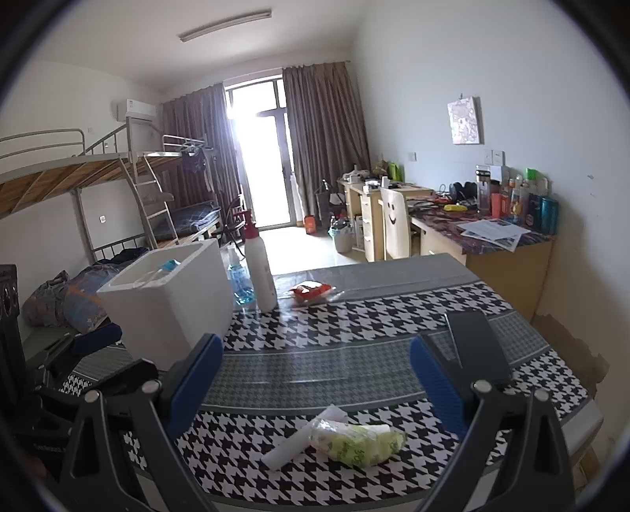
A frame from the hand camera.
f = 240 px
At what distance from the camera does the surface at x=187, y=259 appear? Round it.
0.3 metres

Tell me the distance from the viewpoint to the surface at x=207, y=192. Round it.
3.5 metres

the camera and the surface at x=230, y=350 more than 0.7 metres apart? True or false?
false

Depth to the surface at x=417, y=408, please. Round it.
0.2 metres

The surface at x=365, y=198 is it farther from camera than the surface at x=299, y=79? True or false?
false

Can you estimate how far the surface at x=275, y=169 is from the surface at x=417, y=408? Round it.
3.9 metres

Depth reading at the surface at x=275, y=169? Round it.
3.6 metres

